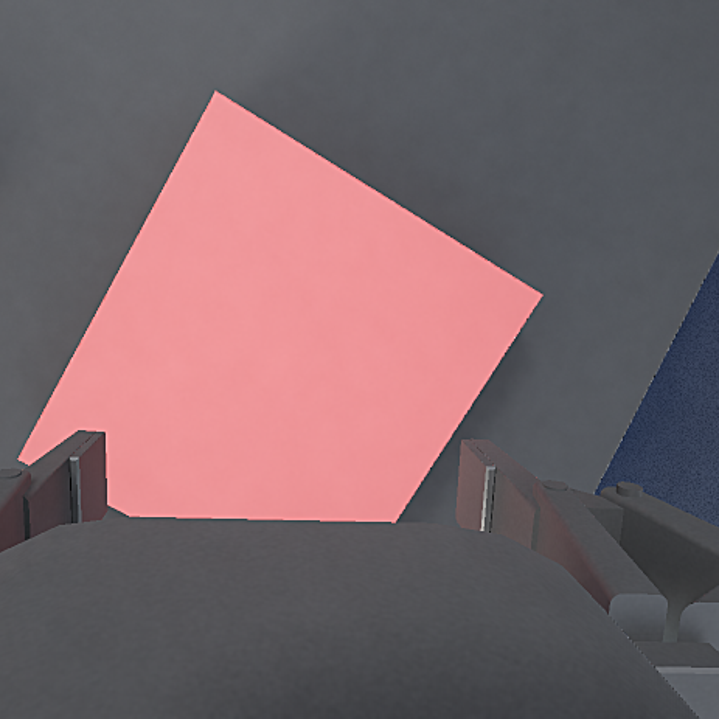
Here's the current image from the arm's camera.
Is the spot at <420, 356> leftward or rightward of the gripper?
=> Should be right.
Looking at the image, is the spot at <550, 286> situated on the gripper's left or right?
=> I'm going with right.
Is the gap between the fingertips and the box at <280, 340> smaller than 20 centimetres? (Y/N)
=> Y
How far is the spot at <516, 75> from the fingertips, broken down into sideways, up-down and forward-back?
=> It needs 10.9 centimetres to the right, 14.1 centimetres up and 14.1 centimetres forward.
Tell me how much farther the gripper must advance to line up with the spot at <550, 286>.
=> I'd say 14.4 centimetres.
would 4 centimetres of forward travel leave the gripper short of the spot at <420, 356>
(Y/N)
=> Y
